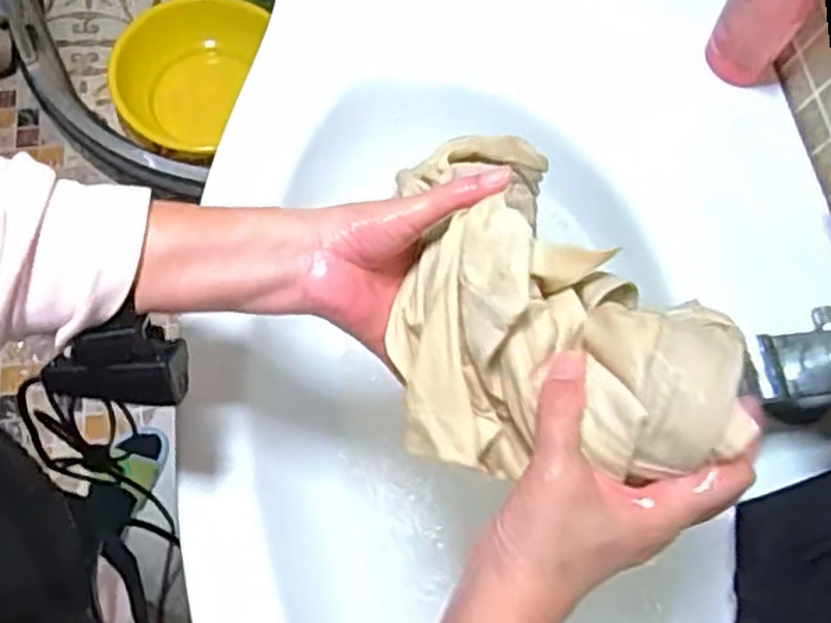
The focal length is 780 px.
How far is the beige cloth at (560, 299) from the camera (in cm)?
39.5
